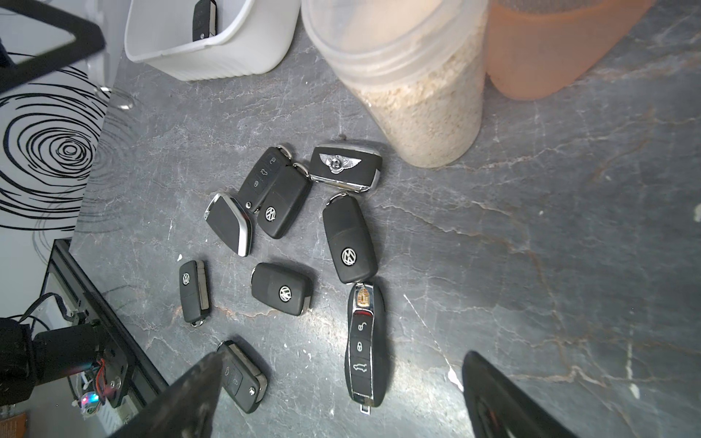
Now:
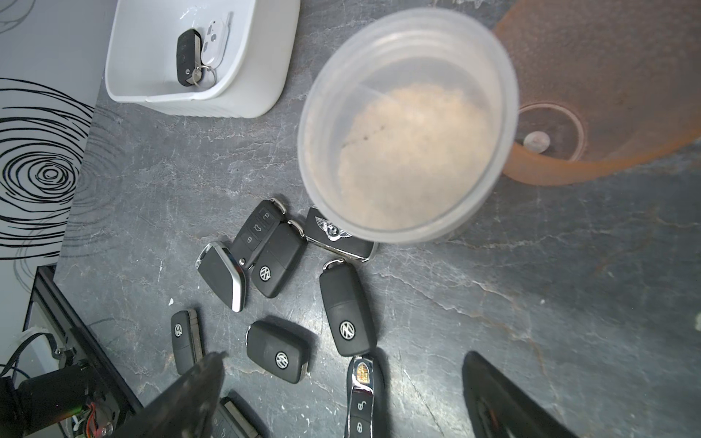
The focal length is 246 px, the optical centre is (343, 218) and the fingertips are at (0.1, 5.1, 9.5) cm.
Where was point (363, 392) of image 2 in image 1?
[363, 314]
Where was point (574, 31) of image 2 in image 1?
out of view
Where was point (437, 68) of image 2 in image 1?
out of view
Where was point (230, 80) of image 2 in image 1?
[241, 20]
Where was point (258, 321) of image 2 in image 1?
[262, 262]
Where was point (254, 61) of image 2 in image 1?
[264, 7]
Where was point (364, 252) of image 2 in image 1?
[366, 180]
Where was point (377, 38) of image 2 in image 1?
out of view
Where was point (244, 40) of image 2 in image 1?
out of view
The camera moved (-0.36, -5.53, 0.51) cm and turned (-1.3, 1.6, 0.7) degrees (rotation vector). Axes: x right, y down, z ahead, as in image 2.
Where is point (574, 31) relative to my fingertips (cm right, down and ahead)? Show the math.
In image 1: out of view, so can't triangulate
Depth by eye ~ 11.2 cm
Right of the camera ~ 10.6 cm
Down from the camera ~ -8.0 cm
From the fingertips = (right, down, depth) - fingertips = (10.6, -8.0, 11.2) - (0.1, 5.1, 9.5) = (10.5, -13.1, 1.7) cm
Between the fingers? no
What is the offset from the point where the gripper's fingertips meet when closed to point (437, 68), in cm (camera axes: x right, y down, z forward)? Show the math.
In image 1: out of view, so can't triangulate
Depth by eye ~ 7.9 cm
Right of the camera ~ 3.0 cm
Down from the camera ~ -4.5 cm
From the fingertips = (right, down, depth) - fingertips = (3.0, -4.5, 7.9) - (0.1, 5.1, 9.5) = (2.9, -9.6, -1.6) cm
Between the fingers? no
